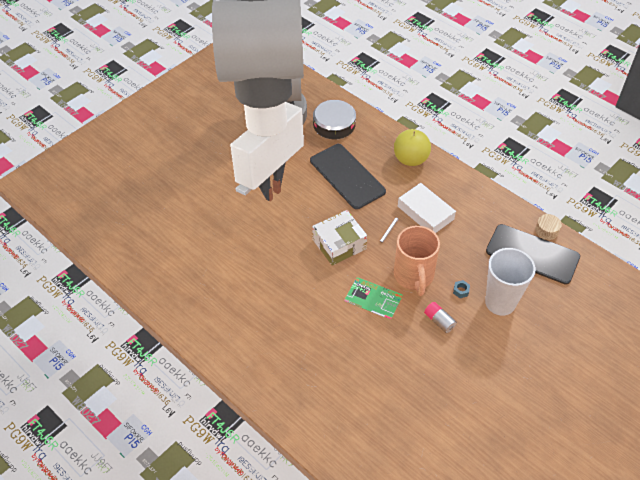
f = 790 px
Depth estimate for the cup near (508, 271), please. around 1.30 m
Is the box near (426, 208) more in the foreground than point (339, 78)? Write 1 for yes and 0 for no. 1
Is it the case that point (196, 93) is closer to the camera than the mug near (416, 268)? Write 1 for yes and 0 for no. 0
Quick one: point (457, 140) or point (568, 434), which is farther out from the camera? point (457, 140)
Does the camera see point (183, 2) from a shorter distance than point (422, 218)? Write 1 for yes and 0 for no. 0
